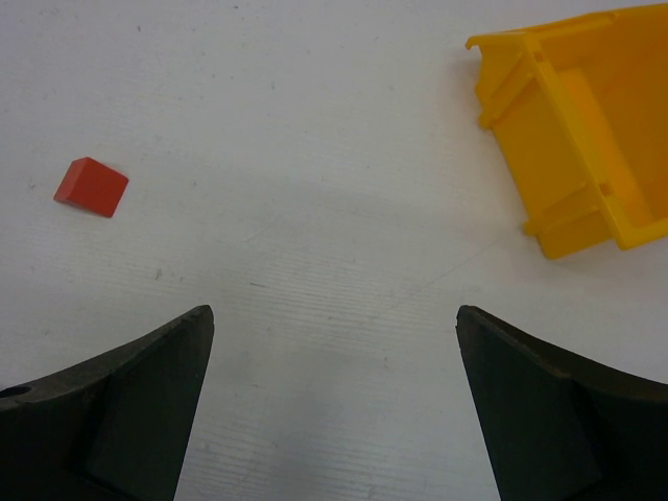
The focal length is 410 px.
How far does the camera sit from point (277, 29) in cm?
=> approx. 30.3 cm
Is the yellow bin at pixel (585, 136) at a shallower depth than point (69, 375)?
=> no
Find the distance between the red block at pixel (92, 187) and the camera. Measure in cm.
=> approx. 24.9 cm
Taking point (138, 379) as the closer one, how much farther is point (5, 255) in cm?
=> approx. 15.5 cm
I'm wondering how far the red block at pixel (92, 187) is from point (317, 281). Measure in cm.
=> approx. 15.0 cm
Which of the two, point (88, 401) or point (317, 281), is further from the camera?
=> point (317, 281)
